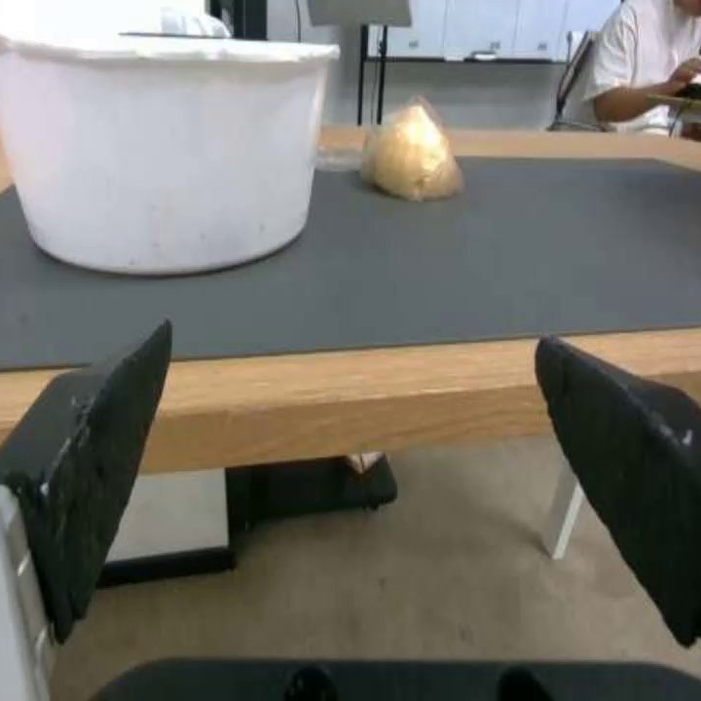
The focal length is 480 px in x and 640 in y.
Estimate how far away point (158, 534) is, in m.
1.080
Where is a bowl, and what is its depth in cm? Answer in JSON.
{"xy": [151, 165], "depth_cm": 24.9}
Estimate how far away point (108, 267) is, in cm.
27.7
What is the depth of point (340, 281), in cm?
29.6
